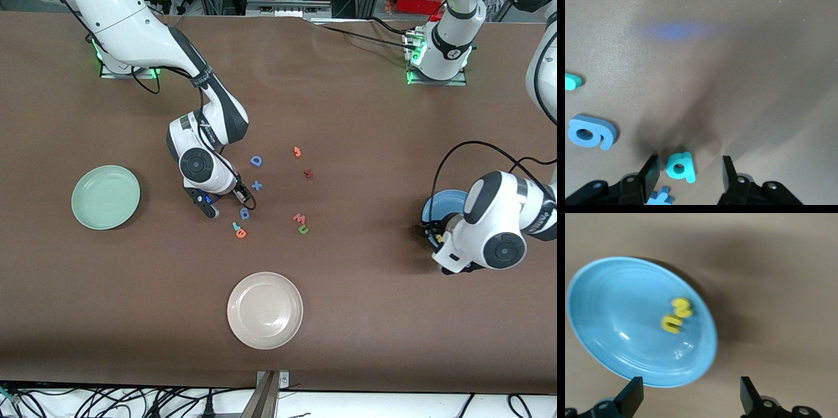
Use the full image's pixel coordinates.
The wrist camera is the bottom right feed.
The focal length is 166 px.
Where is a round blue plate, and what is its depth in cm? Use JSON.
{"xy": [603, 294], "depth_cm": 20.7}
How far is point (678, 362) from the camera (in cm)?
24.5
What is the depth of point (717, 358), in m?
0.244
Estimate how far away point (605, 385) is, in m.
0.326
